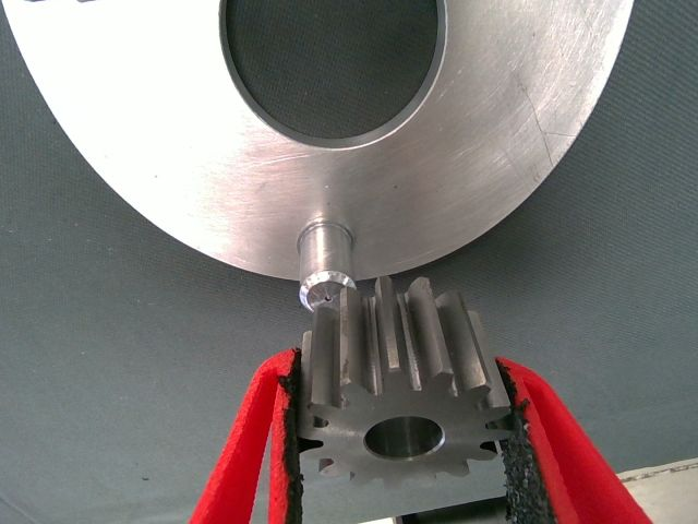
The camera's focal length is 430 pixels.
Please check if the silver planetary gear's width goes beyond 8 cm.
Options: Yes | No
No
Which is at a greater distance from the camera, the disc or the silver planetary gear?
Options: the silver planetary gear | the disc
the disc
